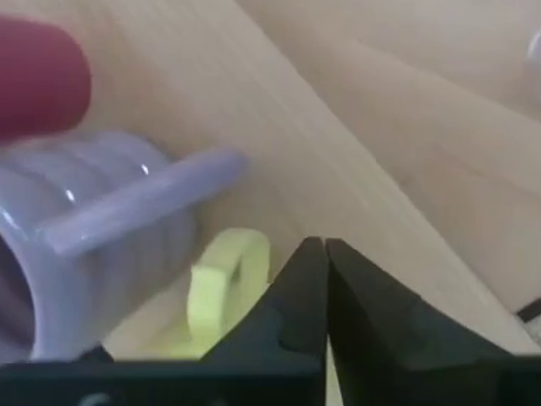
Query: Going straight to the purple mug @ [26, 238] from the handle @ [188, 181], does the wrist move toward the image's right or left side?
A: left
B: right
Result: A
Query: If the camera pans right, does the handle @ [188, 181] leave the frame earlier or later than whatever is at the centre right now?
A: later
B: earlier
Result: B
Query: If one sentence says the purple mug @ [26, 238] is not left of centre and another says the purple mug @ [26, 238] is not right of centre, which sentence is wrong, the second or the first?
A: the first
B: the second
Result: A
